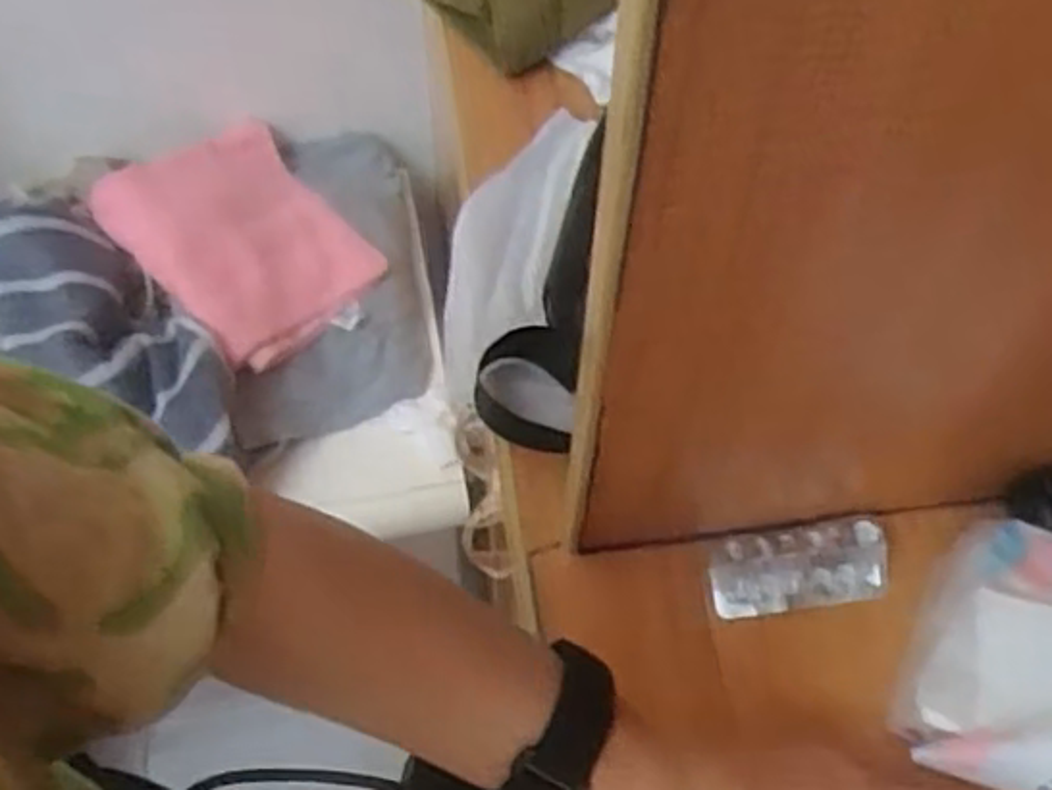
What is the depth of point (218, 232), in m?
0.923
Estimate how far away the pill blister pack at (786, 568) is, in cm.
51.5
